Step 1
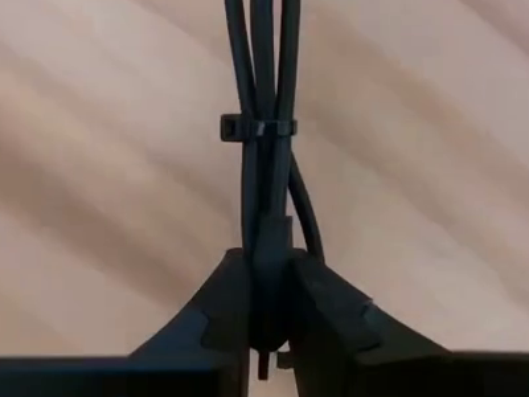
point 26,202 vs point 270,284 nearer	point 270,284
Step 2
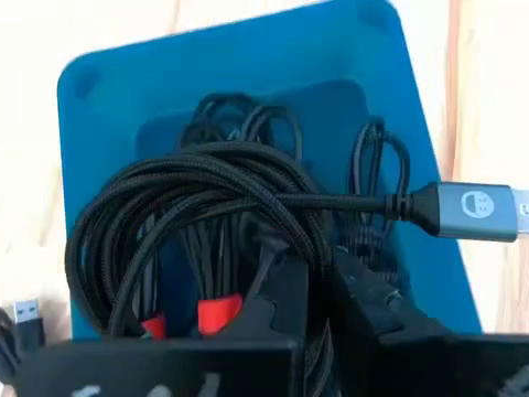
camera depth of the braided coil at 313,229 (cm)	9.9
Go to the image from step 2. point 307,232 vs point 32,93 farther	point 32,93
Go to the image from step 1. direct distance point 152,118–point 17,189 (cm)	5.6
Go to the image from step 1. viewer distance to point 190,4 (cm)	13.1
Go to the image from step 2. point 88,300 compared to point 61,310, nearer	point 88,300
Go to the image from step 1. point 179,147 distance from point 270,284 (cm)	6.4
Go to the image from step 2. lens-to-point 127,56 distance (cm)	20.1
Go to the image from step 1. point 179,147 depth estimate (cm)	14.0
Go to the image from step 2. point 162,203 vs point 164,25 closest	point 162,203
